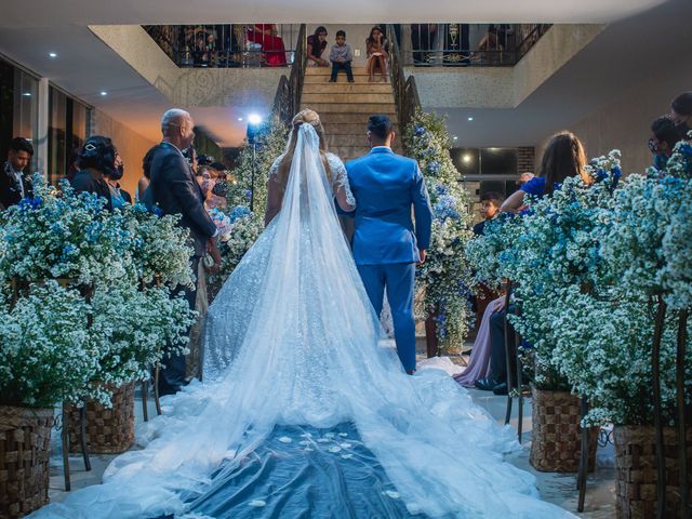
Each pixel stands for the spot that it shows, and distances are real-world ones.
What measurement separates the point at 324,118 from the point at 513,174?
701cm

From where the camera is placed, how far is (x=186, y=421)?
4105 millimetres

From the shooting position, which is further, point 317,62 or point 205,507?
point 317,62

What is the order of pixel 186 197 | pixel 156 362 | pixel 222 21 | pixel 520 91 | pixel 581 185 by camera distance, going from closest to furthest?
pixel 581 185 → pixel 156 362 → pixel 186 197 → pixel 222 21 → pixel 520 91

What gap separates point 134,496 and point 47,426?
0.41m

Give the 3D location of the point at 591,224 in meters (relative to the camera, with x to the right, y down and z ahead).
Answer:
(0.99, -0.14, 3.34)

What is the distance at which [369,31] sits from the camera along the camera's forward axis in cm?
1881

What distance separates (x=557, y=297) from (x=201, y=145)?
1443 cm

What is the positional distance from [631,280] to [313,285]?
249 centimetres

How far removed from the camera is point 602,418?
2.86m

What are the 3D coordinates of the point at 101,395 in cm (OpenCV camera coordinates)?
(-90, 50, 307)

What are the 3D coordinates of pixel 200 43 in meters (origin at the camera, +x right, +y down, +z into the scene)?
(-2.59, -3.84, 14.84)

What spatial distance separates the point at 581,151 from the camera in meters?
4.29

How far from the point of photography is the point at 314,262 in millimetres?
4750

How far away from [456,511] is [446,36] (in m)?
14.0

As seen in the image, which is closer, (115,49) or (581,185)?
(581,185)

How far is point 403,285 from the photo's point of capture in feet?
17.5

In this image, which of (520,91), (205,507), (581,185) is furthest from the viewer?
(520,91)

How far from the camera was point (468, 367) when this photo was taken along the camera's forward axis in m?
5.69

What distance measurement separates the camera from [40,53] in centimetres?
1027

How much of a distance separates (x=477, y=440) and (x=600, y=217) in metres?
1.51

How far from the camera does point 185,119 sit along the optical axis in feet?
16.9

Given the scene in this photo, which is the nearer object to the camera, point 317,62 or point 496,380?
point 496,380
